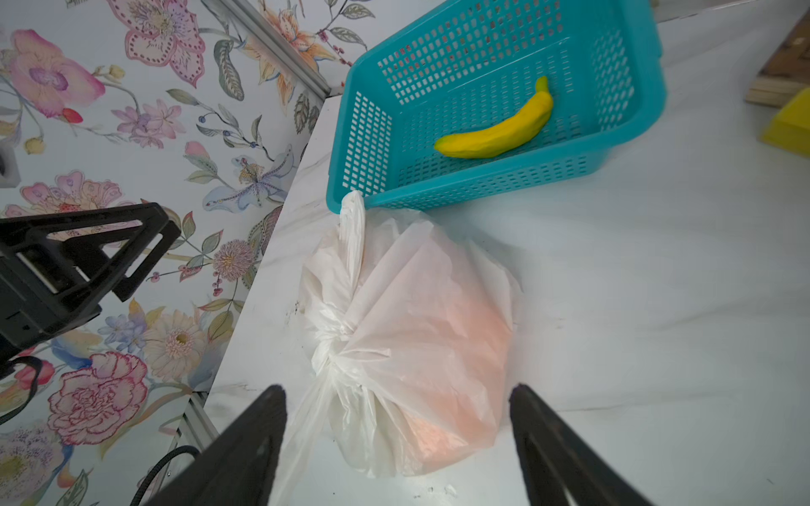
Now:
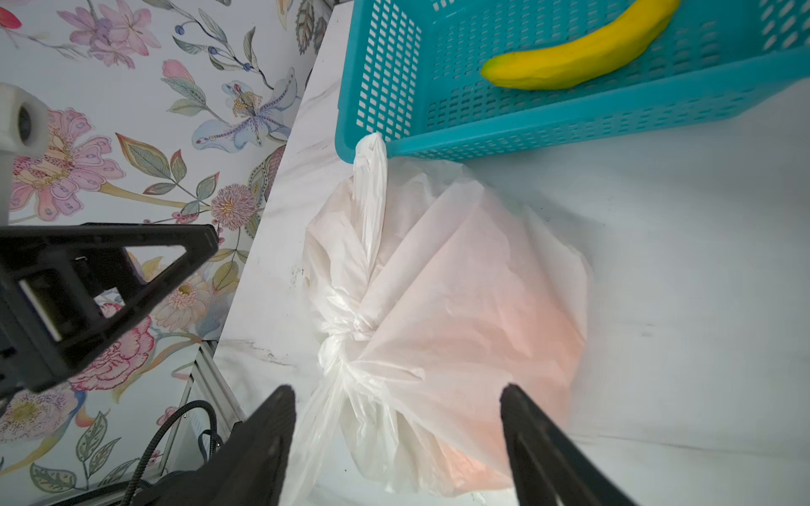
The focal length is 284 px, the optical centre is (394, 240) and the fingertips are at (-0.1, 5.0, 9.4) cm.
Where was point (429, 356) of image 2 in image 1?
[394, 341]
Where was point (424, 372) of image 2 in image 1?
[391, 351]
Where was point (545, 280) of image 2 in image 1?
[480, 288]
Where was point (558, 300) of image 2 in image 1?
[491, 302]
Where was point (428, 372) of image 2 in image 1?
[393, 351]
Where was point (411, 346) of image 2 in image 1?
[382, 337]
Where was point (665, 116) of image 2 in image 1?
[547, 173]
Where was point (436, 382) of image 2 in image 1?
[400, 360]
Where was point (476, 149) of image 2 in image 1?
[432, 200]
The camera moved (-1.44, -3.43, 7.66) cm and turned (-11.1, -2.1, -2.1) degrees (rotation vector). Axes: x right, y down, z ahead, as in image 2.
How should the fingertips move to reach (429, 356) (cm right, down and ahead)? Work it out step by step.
Same point in image 1: (394, 341)
Lens distortion: small
Without the rotation = (394, 341) rotated by (11.1, 2.1, 2.1) degrees = (402, 282)
Shift in y = 282 - 356 = -74 px
Pixels from centre = 282 - 240 = 42 px
Depth = (focal length × move down - pixels from centre × move ahead) / shift = (284 × (-3.43) - 42 × 7.66) / (-74) = (-974.12 - 321.72) / (-74) = -1295.84 / (-74) = 17.5 cm
Right of the camera ≈ 2.2 cm
Down from the camera ≈ 6.8 cm
Offset = (right, down, depth) - fingertips = (2.2, 6.8, 17.5) - (-0.1, 5.0, 9.4) = (2.3, 1.8, 8.1) cm
Would the fingertips close on that exact spot? no
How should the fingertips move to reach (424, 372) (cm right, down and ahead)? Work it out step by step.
Same point in image 1: (391, 351)
Lens distortion: small
Without the rotation = (391, 351) rotated by (11.1, 2.1, 2.1) degrees = (398, 291)
Shift in y = 291 - 372 = -81 px
Pixels from centre = 291 - 240 = 51 px
Depth = (focal length × move down - pixels from centre × move ahead) / shift = (284 × (-3.43) - 51 × 7.66) / (-81) = (-974.12 - 390.66) / (-81) = -1364.78 / (-81) = 16.8 cm
Right of the camera ≈ 1.8 cm
Down from the camera ≈ 7.3 cm
Offset = (right, down, depth) - fingertips = (1.8, 7.3, 16.8) - (-0.1, 5.0, 9.4) = (1.9, 2.3, 7.4) cm
Would the fingertips close on that exact spot? no
